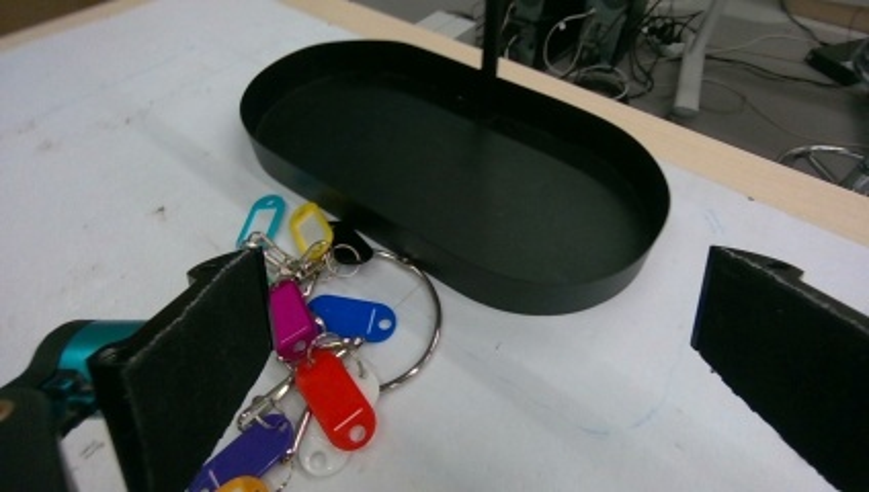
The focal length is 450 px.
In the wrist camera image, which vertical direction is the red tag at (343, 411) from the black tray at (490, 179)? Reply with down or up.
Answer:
Down
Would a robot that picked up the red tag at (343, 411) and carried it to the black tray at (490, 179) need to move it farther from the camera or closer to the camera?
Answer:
Farther
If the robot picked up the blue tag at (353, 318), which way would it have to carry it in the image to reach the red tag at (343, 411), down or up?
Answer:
Down
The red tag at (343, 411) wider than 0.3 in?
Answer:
Yes
